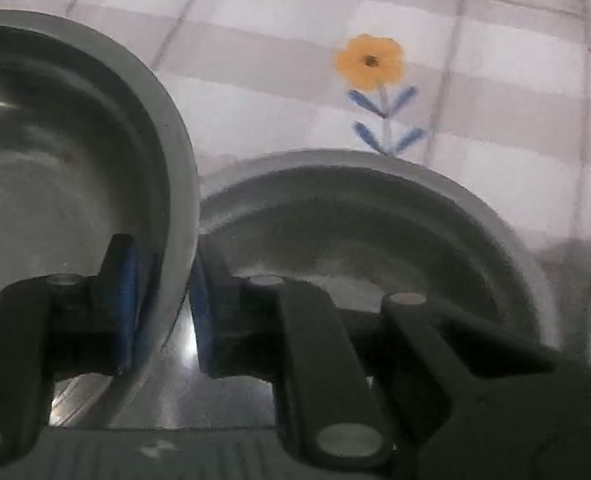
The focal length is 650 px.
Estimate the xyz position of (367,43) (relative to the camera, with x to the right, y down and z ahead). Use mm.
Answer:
(39, -99, 324)

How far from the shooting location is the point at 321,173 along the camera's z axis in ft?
0.787

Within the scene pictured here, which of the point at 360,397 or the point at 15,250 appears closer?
the point at 360,397

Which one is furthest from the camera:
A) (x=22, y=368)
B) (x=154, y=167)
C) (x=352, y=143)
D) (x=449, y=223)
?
(x=352, y=143)

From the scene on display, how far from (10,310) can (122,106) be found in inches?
3.65

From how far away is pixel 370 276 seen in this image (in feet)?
0.815

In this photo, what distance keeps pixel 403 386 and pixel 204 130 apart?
0.242 metres

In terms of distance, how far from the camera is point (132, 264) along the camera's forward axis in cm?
11.9

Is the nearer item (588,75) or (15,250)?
(15,250)

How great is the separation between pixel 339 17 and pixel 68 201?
211 mm

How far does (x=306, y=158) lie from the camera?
0.792ft

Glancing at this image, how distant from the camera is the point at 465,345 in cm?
8.7

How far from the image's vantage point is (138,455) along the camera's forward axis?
2.32 inches

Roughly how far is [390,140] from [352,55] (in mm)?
54

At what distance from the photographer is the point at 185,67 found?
1.074ft

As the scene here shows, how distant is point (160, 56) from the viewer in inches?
13.06

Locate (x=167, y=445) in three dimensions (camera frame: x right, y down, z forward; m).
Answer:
(-0.012, 0.021, 0.061)

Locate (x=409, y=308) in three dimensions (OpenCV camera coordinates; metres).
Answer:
(0.017, 0.010, 0.095)

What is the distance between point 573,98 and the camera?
299mm

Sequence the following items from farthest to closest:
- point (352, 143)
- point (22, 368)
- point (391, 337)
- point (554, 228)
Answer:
point (352, 143) → point (554, 228) → point (391, 337) → point (22, 368)

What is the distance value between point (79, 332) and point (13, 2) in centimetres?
35.1

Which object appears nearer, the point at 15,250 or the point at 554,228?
the point at 15,250

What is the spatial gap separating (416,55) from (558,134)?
84 mm
